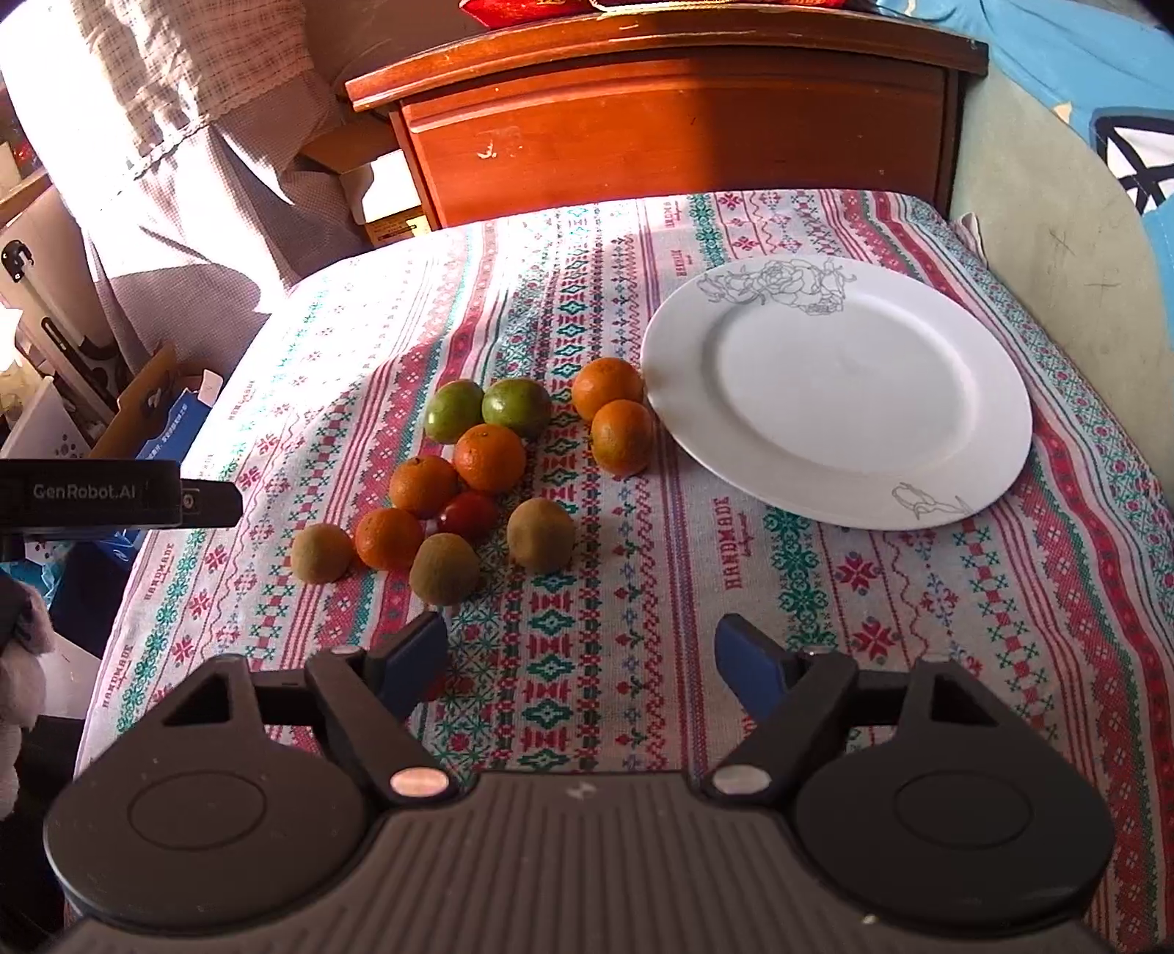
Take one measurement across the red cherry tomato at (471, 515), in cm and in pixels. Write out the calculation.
True size ≈ 2.3 cm
Edges: (446, 506), (495, 524)
Apparent size = √((495 - 446)² + (524 - 506)²) = 52 px
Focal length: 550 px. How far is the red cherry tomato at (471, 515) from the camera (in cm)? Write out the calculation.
Depth = focal length × true size / apparent size = 550 × 2.3 / 52 = 24.3 cm
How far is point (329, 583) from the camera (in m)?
0.23
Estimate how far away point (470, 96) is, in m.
0.33
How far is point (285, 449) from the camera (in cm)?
29.7
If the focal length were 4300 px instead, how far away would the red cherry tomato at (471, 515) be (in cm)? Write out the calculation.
Depth = focal length × true size / apparent size = 4300 × 2.3 / 52 = 190.2 cm
